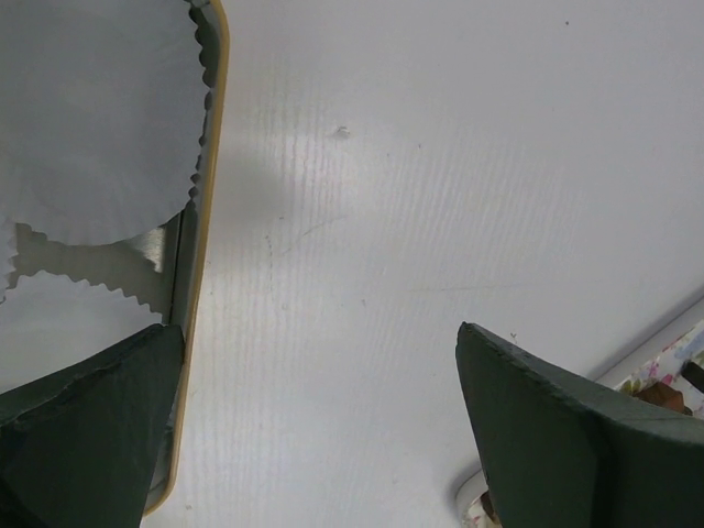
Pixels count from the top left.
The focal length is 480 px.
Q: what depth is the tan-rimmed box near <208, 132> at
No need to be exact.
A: Depth: 179 mm.
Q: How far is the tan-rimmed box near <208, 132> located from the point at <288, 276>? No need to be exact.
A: Estimated: 73 mm.
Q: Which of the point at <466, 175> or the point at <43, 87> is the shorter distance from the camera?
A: The point at <43, 87> is closest.
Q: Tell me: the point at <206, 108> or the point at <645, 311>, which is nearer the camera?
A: The point at <206, 108> is closer to the camera.
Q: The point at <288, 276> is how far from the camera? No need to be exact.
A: Estimated at 219 mm.
